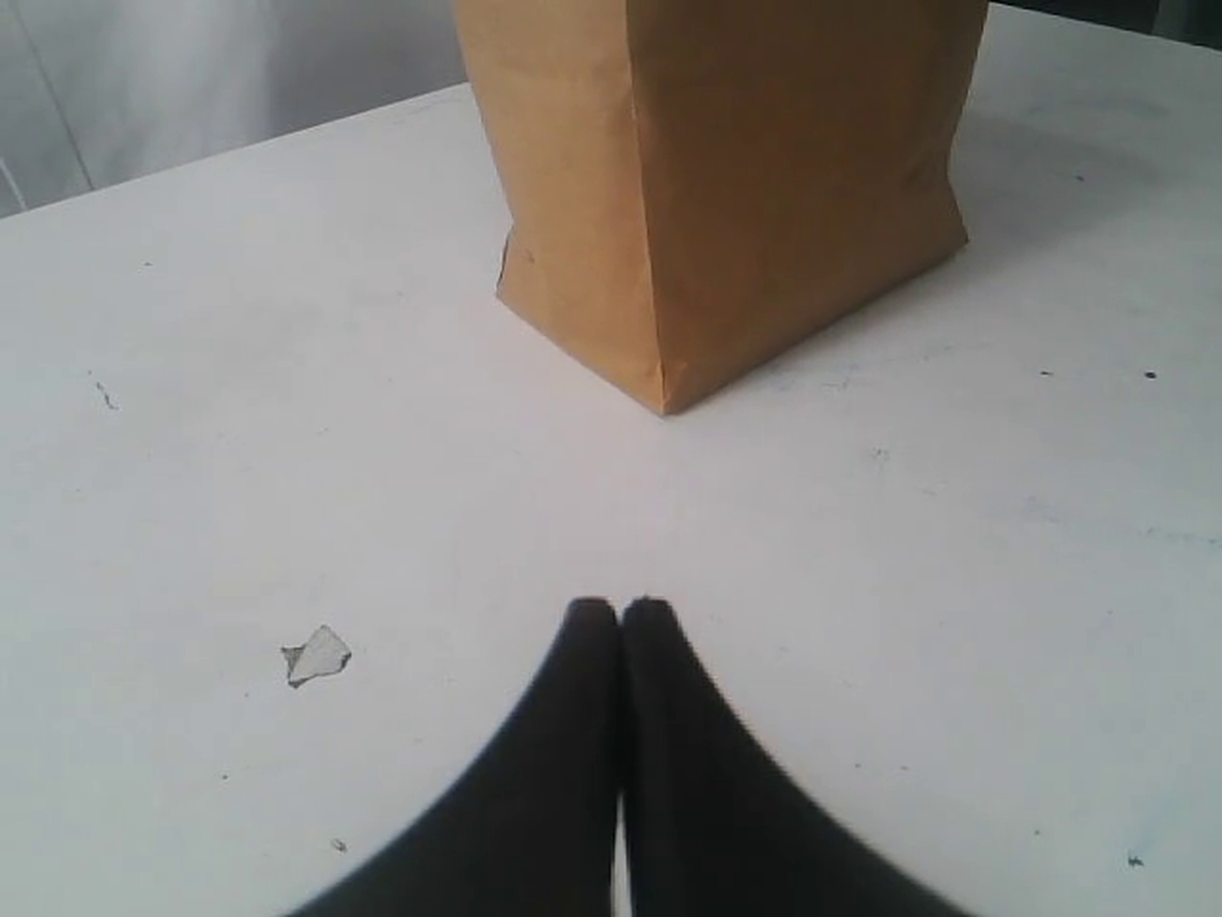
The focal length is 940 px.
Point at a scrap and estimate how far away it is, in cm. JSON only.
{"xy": [314, 656], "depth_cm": 31.3}
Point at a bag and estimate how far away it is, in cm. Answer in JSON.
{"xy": [747, 172], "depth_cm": 36.2}
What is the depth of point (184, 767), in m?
0.283
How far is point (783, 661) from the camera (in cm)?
29.8
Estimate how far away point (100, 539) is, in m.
0.368
